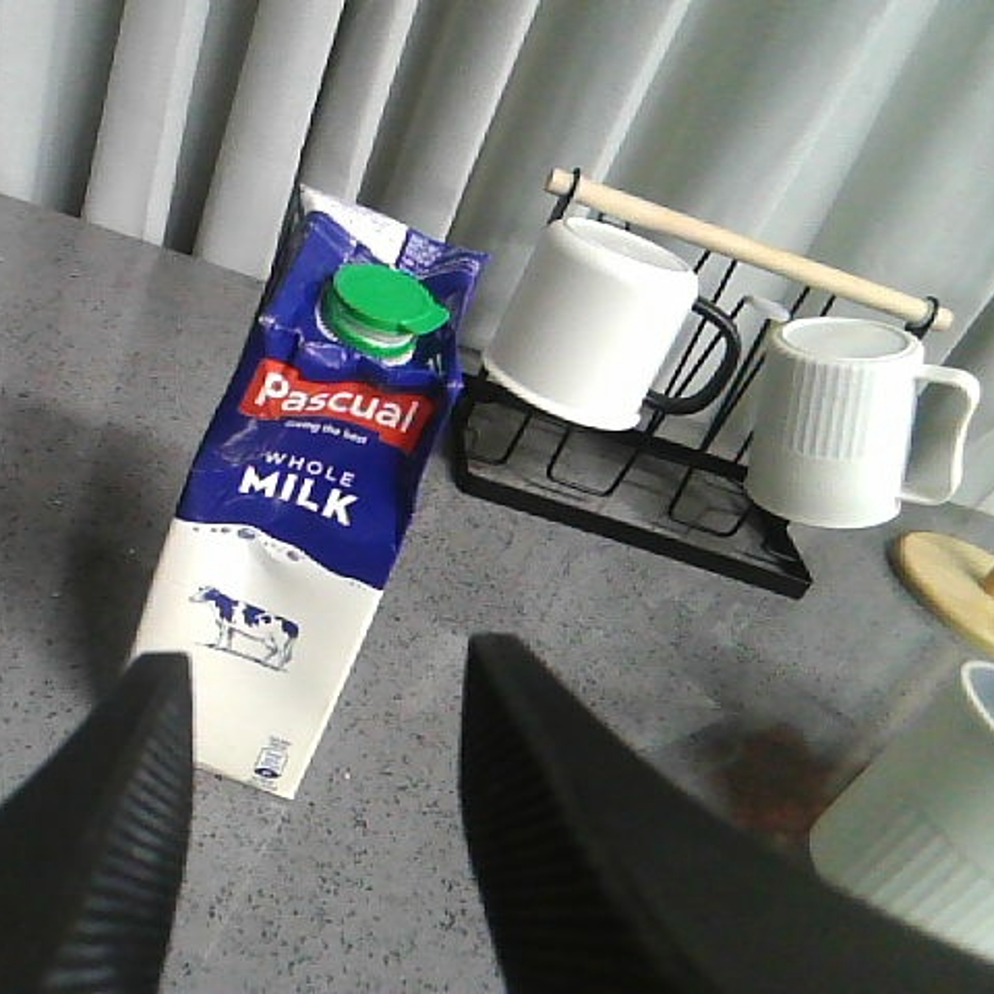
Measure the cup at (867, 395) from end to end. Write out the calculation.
Actual span ~ 11.6 cm
Edge pixels: (848, 526), (878, 321)
Apparent span = sqrt((878 - 848)**2 + (526 - 321)**2) = 207 px
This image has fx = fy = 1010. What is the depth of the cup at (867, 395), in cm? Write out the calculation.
Depth = focal length * actual span / apparent span = 1010 * 11.6 / 207 = 56.6 cm
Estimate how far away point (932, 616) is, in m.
0.672
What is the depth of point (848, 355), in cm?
54.6
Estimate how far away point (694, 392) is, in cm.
59.6
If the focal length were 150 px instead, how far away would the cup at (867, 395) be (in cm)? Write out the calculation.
Depth = focal length * actual span / apparent span = 150 * 11.6 / 207 = 8.4 cm
